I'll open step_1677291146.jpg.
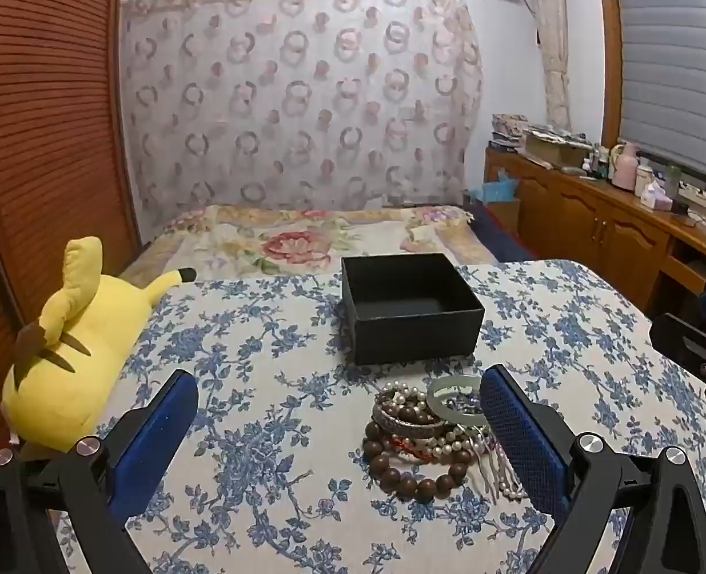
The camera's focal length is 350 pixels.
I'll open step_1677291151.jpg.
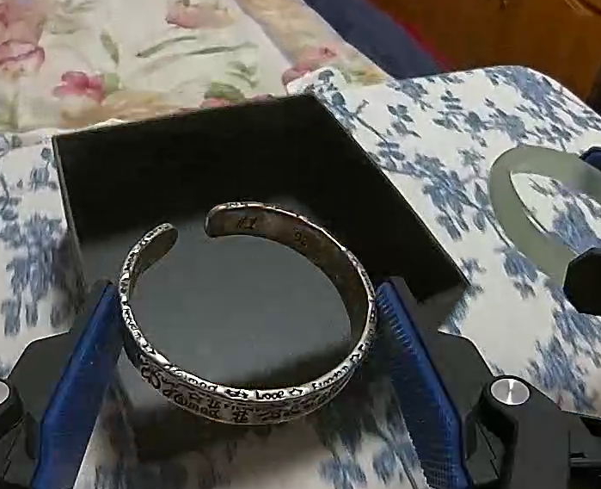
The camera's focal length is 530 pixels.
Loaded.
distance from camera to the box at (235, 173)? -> 0.255 meters.
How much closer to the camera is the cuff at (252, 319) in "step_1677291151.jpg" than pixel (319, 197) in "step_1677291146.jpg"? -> 2.001 meters.
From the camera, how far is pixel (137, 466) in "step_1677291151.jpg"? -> 0.179 meters.
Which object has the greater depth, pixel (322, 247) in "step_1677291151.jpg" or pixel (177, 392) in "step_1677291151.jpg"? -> Pixel (322, 247) in "step_1677291151.jpg".
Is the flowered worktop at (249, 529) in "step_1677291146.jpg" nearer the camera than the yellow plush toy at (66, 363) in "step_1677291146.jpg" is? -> Yep.
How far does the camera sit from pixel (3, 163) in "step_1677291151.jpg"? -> 0.259 meters.
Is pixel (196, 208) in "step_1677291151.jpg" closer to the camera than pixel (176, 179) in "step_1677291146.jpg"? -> Yep.
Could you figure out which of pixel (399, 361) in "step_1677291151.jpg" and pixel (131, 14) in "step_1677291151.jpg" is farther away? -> Pixel (131, 14) in "step_1677291151.jpg".
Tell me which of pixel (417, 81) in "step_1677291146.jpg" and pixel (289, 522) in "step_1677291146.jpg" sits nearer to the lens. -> Pixel (289, 522) in "step_1677291146.jpg".
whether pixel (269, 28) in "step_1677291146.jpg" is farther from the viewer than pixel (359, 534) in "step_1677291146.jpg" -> Yep.
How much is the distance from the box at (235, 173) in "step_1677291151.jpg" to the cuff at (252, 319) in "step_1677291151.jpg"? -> 0.076 meters.
